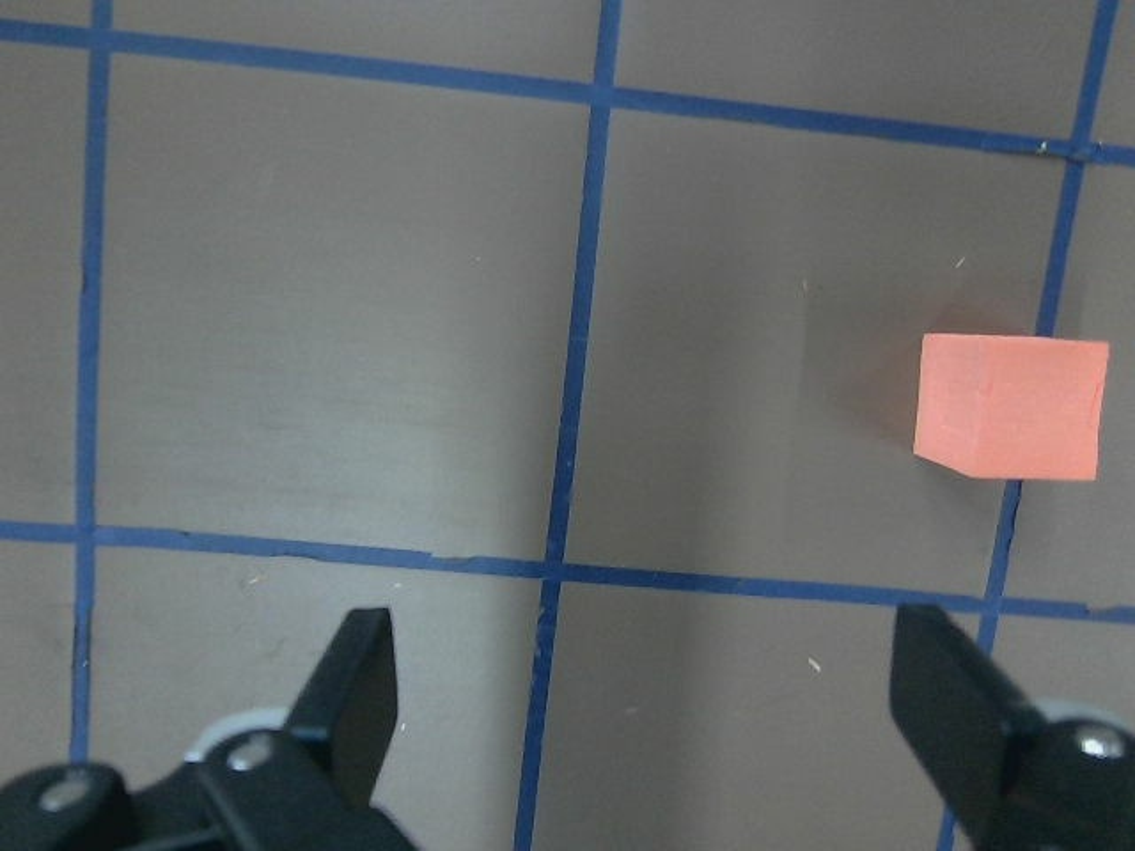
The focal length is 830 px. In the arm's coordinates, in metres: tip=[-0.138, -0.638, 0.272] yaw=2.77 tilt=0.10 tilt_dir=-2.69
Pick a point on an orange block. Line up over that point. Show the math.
Orange block: at (1011, 406)
Spot straight below the gripper: (581, 427)
Offset right in the picture ≈ 0.193 m
Offset up in the picture ≈ 0.014 m
Picture right, in the arm's axes = (cos(yaw), sin(yaw)) = (cos(2.77), sin(2.77)) = (-0.932, 0.363)
Picture up, in the arm's axes = (-sin(yaw), cos(yaw)) = (-0.363, -0.932)
Move = offset right × picture right + offset up × picture up = 0.193 × (-0.932, 0.363) + 0.014 × (-0.363, -0.932) = (-0.185, 0.057) m
Goal = tip + move = (-0.138, -0.638) + (-0.185, 0.057) = (-0.323, -0.581) m
Distance to move = √((-0.185)² + 0.057²) = 0.194 m
Lined up before the move (within 0.02 m)? 0.194 ≥ 0.02, so no
